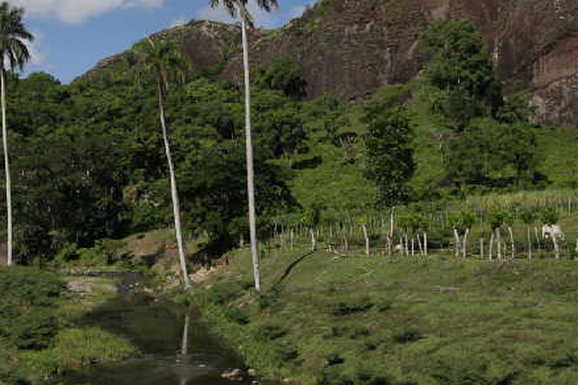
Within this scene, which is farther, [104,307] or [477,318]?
[104,307]

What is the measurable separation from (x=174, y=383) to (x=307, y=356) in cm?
557

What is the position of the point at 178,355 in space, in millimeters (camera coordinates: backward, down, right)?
(-32494, 7770, -5335)

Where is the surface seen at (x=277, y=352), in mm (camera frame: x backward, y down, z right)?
(-29207, 6824, -538)

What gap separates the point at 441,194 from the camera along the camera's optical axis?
67674 millimetres

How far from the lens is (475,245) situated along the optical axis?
45.3 meters

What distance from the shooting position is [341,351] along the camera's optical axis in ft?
90.5

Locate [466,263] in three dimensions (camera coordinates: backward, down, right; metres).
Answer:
(-35.90, 3.65, 9.29)

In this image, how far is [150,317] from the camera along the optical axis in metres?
42.5

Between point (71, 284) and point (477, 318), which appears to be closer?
point (477, 318)

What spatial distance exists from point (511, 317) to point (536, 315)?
900mm

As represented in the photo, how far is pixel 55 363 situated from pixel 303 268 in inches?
746

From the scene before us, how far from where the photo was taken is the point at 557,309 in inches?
1040

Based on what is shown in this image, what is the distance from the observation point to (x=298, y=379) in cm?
2692

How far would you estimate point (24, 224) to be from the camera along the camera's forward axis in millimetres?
74923

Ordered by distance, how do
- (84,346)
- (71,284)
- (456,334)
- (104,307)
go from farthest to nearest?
1. (71,284)
2. (104,307)
3. (84,346)
4. (456,334)

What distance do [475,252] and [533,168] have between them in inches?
1125

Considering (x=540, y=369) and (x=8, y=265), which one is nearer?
(x=540, y=369)

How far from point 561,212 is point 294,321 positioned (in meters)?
25.0

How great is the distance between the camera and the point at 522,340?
23690 millimetres

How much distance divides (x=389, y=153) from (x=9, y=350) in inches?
1544

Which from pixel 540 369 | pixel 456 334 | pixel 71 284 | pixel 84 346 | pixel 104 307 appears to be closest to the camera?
pixel 540 369

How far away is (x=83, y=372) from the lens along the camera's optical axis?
29.4 m
